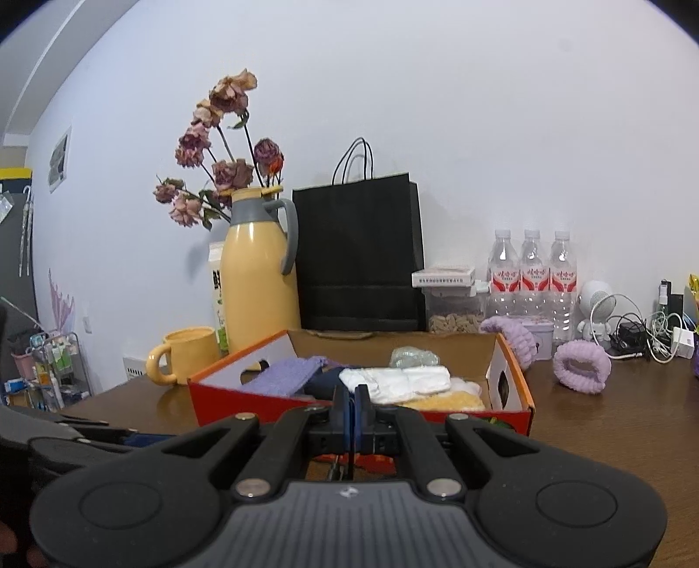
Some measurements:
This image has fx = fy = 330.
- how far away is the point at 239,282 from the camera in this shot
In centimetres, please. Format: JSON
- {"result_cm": 51.0}
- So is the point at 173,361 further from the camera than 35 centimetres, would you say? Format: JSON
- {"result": true}
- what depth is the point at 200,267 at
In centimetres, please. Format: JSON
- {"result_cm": 87.5}
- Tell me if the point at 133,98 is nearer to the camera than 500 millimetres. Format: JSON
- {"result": false}
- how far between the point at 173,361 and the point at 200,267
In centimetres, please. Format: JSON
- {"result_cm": 49.0}
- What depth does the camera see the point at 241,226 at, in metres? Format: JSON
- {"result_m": 0.512}
